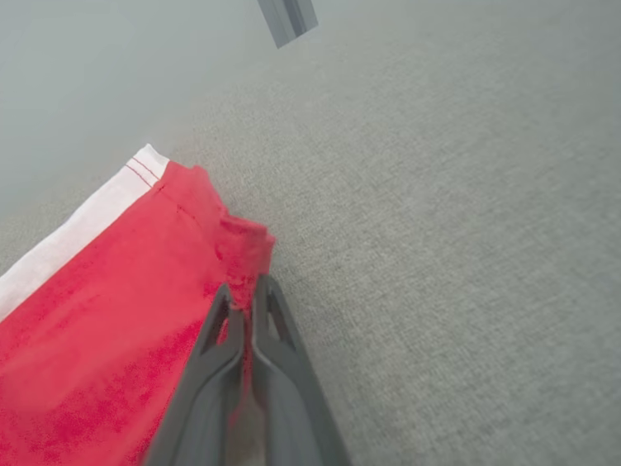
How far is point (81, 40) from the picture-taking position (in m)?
0.507

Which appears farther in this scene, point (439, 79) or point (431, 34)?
point (431, 34)

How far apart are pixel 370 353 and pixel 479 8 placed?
214 mm

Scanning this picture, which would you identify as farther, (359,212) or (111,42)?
(111,42)

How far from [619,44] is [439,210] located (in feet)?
0.361

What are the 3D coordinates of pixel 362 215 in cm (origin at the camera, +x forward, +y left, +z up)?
(16.8, -2.0, 0.7)

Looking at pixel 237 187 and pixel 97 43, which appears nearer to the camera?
pixel 237 187

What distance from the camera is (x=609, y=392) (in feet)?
0.354

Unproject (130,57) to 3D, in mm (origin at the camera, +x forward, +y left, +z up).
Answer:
(543, 248, 243)

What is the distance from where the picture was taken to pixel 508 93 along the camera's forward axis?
7.45 inches

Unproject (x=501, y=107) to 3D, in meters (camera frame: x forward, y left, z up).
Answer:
(0.185, -0.077, 0.051)

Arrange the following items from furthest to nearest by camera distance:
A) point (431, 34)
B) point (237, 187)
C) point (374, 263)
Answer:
point (431, 34)
point (237, 187)
point (374, 263)

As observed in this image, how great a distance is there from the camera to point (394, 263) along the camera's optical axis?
0.488 feet

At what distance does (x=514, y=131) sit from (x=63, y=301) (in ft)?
0.666

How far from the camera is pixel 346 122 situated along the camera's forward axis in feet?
0.703

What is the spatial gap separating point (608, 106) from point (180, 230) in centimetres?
17.3

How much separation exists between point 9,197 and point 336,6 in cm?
57.9

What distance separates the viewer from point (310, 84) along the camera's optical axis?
0.258 metres

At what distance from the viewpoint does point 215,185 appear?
21.7 cm

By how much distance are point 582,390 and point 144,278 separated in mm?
151

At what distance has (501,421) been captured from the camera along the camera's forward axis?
10.9cm

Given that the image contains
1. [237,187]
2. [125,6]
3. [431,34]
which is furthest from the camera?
[125,6]

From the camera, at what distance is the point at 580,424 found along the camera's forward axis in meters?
0.105
